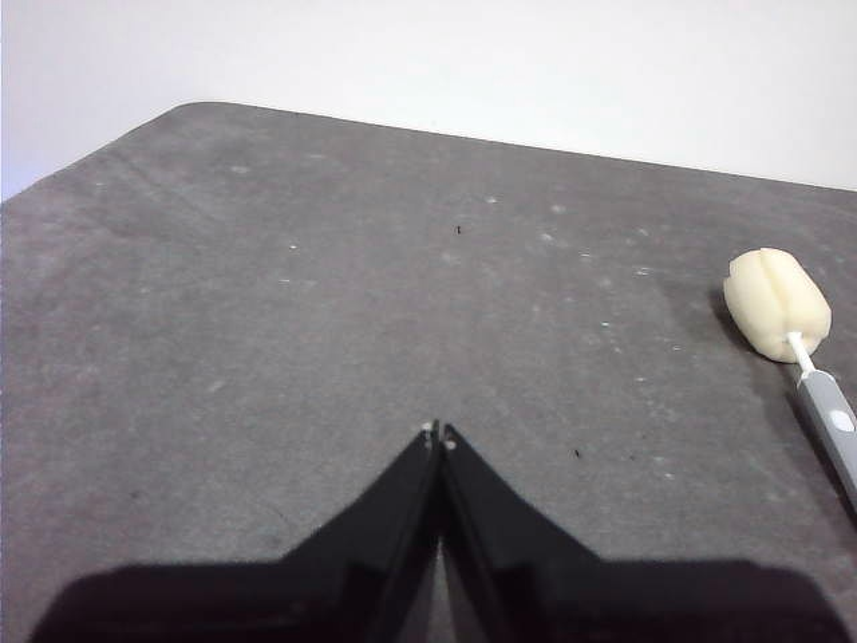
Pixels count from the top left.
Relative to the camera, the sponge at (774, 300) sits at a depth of 38.2 centimeters.
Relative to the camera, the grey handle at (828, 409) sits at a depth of 32.7 centimeters.
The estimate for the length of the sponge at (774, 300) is 7.9 centimeters.
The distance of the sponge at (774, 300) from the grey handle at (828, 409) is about 8.2 centimeters.
